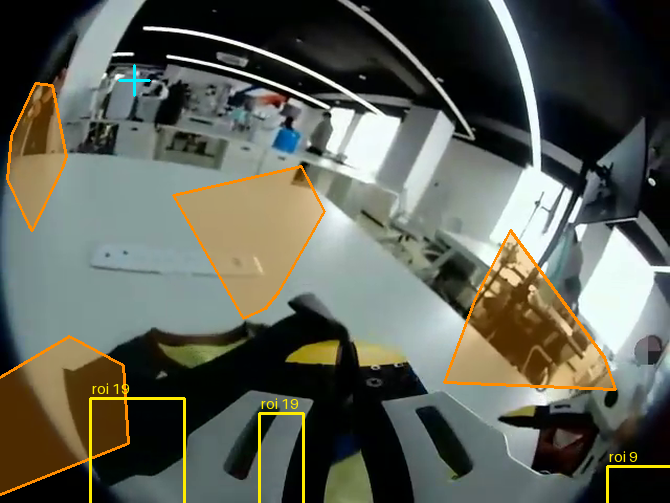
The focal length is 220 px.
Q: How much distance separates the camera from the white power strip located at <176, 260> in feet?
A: Close to 0.9 feet.
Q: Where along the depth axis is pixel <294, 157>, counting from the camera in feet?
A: 7.1 feet, roughly.
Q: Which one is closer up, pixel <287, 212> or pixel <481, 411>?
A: Pixel <481, 411>, I think.
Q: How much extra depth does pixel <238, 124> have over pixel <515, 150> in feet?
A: It's 5.2 feet deeper.
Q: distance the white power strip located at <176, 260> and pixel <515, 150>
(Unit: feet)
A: Just about 16.2 feet.
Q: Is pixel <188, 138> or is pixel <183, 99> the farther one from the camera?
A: Looks like pixel <188, 138>.
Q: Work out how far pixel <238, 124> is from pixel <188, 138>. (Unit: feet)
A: Close to 5.8 feet.
